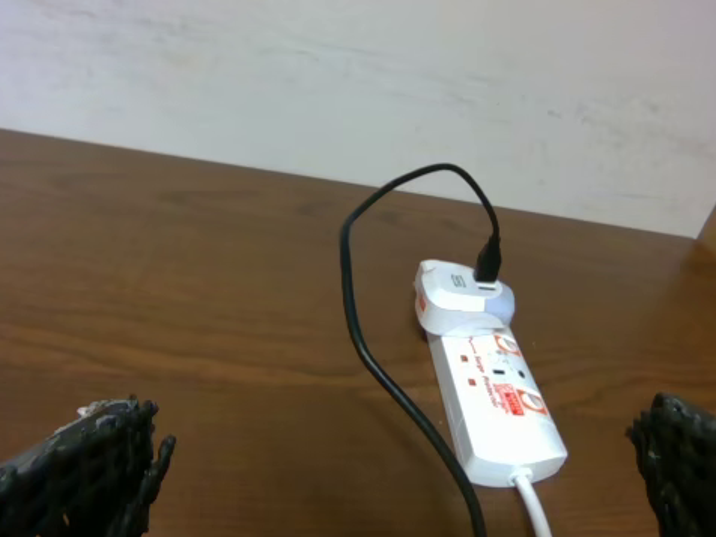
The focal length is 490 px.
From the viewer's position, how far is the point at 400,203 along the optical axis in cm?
58.9

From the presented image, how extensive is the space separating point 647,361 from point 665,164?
1.113 feet

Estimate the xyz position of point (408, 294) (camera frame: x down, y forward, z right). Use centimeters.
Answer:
(2.2, 42.5, 4.5)

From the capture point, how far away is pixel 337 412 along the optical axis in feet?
0.989

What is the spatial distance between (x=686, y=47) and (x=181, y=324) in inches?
23.82

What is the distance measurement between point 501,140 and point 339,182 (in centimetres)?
20.6

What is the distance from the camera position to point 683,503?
0.257 feet

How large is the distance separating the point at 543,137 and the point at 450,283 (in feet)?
1.072

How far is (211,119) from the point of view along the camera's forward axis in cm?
57.0

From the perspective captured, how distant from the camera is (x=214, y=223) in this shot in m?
0.476

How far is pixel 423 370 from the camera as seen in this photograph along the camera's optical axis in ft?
1.128

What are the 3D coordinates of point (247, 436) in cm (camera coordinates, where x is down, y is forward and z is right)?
(9.5, 27.8, -6.2)

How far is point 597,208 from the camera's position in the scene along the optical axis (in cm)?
64.0

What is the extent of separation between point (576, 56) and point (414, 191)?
242 mm

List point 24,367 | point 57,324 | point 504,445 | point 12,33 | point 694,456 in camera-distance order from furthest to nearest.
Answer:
point 12,33
point 57,324
point 24,367
point 504,445
point 694,456

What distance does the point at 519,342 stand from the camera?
39.2cm

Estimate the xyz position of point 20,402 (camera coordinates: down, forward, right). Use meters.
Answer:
(0.074, 0.279, -0.186)

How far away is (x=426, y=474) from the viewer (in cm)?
27.2

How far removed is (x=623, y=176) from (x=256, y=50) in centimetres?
47.8

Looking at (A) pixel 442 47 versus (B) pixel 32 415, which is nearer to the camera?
(B) pixel 32 415

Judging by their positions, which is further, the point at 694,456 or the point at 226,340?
the point at 226,340

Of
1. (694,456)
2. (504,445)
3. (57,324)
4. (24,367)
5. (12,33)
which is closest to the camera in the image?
(694,456)

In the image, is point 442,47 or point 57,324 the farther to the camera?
point 442,47
